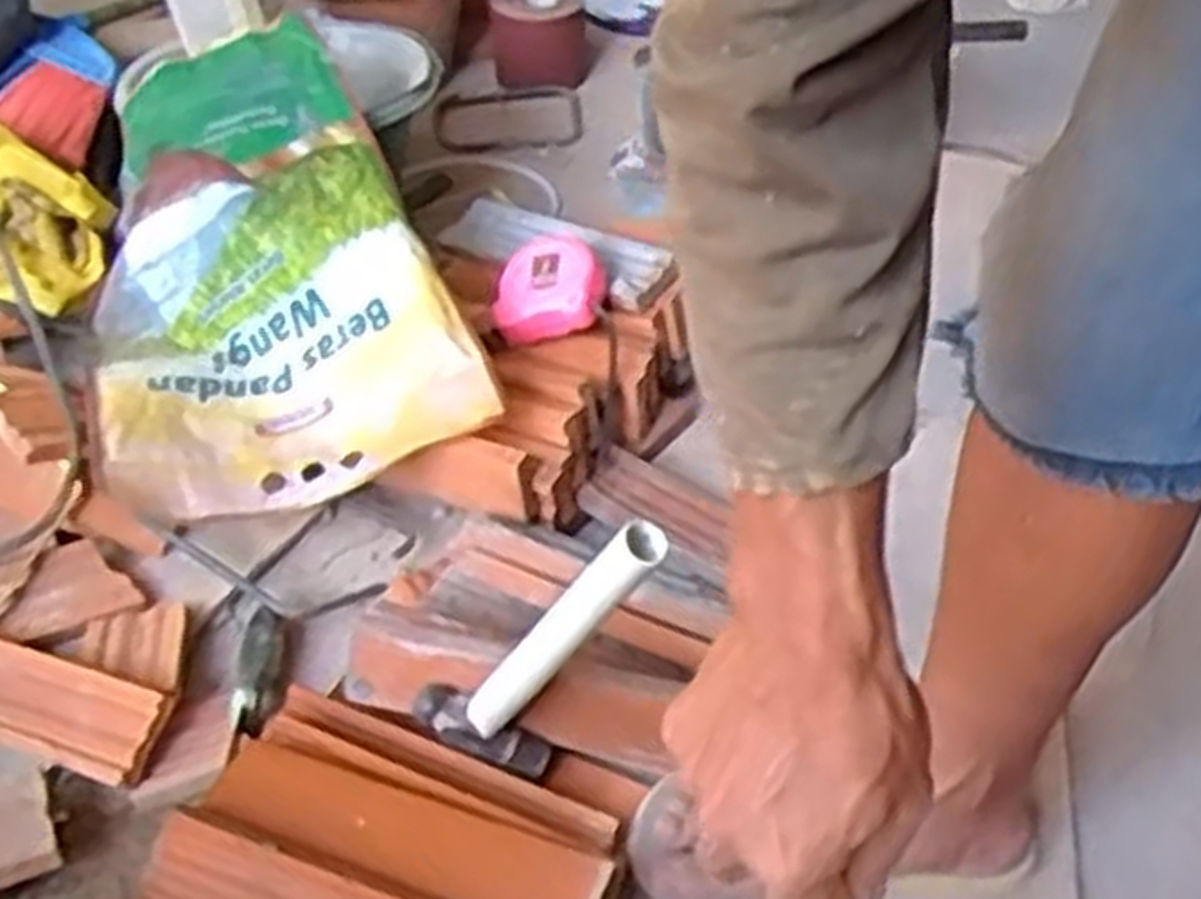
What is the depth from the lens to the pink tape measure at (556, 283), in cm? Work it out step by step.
Edge pixels: (494, 289), (608, 289)
True size across the view ~ 9.2 cm
Apparent size = 608 - 494 = 114 px
Focal length ~ 1370 px
Distance = focal length * true size / apparent size = 1370 * 9.2 / 114 = 110.6 cm
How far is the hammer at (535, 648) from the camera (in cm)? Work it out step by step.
Edge pixels: (450, 740), (666, 536)
True size across the view ~ 16.8 cm
Apparent size = sqrt((666 - 450)**2 + (740 - 536)**2) = 297 px
Distance = focal length * true size / apparent size = 1370 * 16.8 / 297 = 77.5 cm
